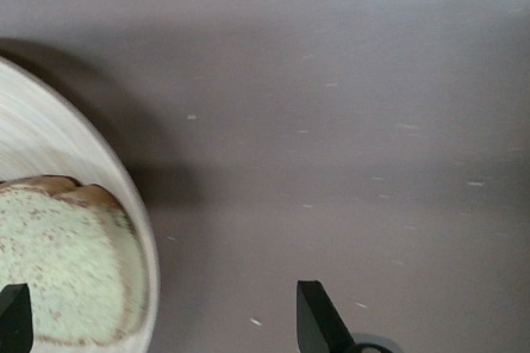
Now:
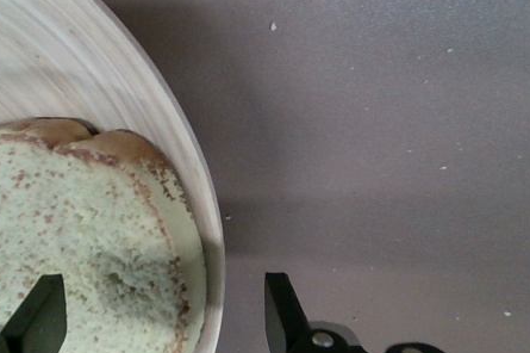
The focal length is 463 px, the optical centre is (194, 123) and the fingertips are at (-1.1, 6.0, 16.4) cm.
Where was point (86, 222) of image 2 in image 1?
[72, 240]
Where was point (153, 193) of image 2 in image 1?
[108, 223]
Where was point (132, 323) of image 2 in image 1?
[100, 302]
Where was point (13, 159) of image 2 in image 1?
[30, 202]
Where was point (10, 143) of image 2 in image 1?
[28, 193]
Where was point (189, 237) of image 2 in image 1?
[131, 249]
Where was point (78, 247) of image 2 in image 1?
[67, 255]
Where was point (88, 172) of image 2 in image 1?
[72, 210]
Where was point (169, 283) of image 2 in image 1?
[119, 276]
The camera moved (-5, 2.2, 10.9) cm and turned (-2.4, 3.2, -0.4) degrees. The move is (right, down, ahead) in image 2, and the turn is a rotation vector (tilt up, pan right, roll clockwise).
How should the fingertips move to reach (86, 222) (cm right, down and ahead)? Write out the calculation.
Match in image 1: (72, 240)
Lens distortion: small
With the camera's turn undone = (72, 240) rotated by (2.4, -3.2, 0.4) degrees = (44, 220)
Parallax in x = 44 − 86 = -42 px
Pixels from centre = 44 − 194 = -150 px
Depth = (focal length × move right − pixels from centre × move ahead) / parallax = (463 × (-5) − (-150) × 10.9) / (-42) = (-2315 − (-1635)) / (-42) = -680 / (-42) = 16.2 cm
Right of the camera = (x − centre x) × depth / focal length = (86 − 194) × 16.2 / 463 = -3.8 cm
Down from the camera = (y − centre y) × depth / focal length = (222 − 123) × 16.2 / 463 = 3.5 cm
Offset = (right, down, depth) − fingertips = (-3.8, 3.5, 16.2) − (-1.1, 6.0, 16.4) = (-2.7, -2.5, -0.2) cm
Between the fingers? no
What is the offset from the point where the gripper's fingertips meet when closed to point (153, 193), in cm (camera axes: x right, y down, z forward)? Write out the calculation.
Match in image 1: (108, 223)
Lens distortion: small
With the camera's turn undone = (108, 223) rotated by (2.4, -3.2, 0.4) degrees = (81, 203)
Parallax in x = 81 − 153 = -72 px
Pixels from centre = 81 − 194 = -113 px
Depth = (focal length × move right − pixels from centre × move ahead) / parallax = (463 × (-5) − (-113) × 10.9) / (-72) = (-2315 − (-1231.7)) / (-72) = -1083.3 / (-72) = 15.0 cm
Right of the camera = (x − centre x) × depth / focal length = (153 − 194) × 15.0 / 463 = -1.3 cm
Down from the camera = (y − centre y) × depth / focal length = (193 − 123) × 15.0 / 463 = 2.3 cm
Offset = (right, down, depth) − fingertips = (-1.3, 2.3, 15.0) − (-1.1, 6.0, 16.4) = (-0.2, -3.7, -1.4) cm
Between the fingers? no
